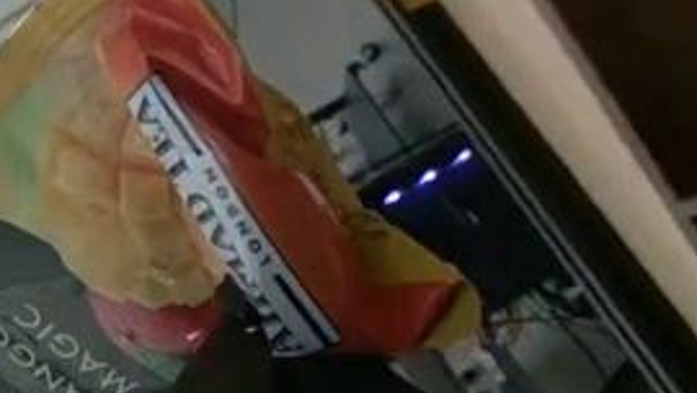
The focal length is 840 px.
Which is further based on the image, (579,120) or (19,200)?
(579,120)

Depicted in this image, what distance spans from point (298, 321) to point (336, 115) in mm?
3124

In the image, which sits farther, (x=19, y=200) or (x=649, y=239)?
(x=649, y=239)

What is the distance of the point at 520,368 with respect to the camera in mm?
2788

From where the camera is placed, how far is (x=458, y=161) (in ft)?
8.074

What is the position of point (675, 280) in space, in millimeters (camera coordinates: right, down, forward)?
(124, 32, 356)

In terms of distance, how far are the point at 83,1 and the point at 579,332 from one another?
2584mm

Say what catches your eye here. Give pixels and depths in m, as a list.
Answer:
- orange tea sachet (153,213): 0.101 m

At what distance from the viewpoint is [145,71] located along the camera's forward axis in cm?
9.7

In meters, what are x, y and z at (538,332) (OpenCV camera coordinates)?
(0.546, 0.403, 2.659)

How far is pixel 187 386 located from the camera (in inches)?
3.09

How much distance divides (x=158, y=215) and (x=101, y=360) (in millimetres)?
24

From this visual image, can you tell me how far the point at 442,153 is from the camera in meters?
2.505

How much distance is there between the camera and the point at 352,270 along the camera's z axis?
97mm

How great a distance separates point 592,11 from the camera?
0.753 ft

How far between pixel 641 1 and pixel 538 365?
2.618m

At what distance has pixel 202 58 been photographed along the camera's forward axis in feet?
0.324
